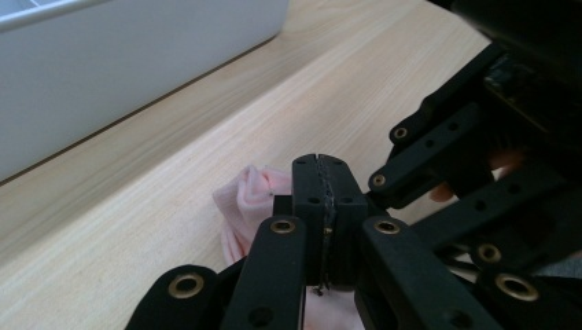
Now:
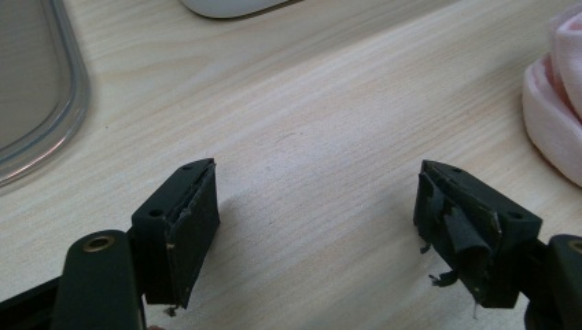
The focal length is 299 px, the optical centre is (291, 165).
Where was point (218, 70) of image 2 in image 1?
out of view
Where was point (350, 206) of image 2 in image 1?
out of view
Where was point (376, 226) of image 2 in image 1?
out of view
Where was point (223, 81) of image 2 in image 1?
out of view
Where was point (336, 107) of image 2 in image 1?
[45, 310]
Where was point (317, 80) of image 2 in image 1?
[27, 279]
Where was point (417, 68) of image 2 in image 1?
[141, 232]
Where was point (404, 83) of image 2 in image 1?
[125, 255]
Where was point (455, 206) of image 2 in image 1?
on the gripper
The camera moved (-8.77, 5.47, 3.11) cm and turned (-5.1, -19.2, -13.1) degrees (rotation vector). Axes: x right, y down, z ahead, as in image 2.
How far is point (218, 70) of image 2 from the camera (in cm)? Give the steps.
Same point in image 1: out of view, so can't triangulate
Estimated depth ≈ 14.1 cm
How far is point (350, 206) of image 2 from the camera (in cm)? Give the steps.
Same point in image 1: out of view, so can't triangulate
Estimated depth ≈ 10.9 cm
